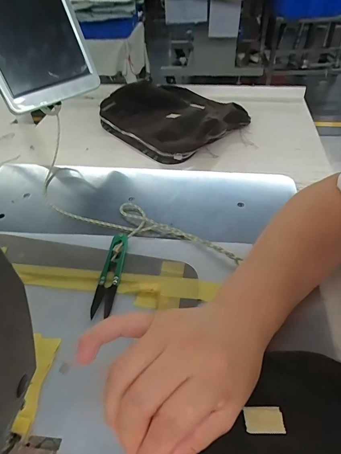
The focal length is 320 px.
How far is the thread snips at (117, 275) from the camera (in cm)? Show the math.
Opposite edges: (117, 234), (92, 318)
Actual size ≈ 9.5 cm
Size in the image = √((117 - 92)² + (318 - 234)²) = 88 px
Depth = focal length × actual size / size in the image = 320 × 9.5 / 88 = 34.5 cm
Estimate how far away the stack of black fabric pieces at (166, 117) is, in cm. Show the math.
Opposite edges: (113, 91), (241, 128)
Actual size ≈ 25.2 cm
Size in the image = √((241 - 113)² + (128 - 91)²) = 133 px
Depth = focal length × actual size / size in the image = 320 × 25.2 / 133 = 60.6 cm
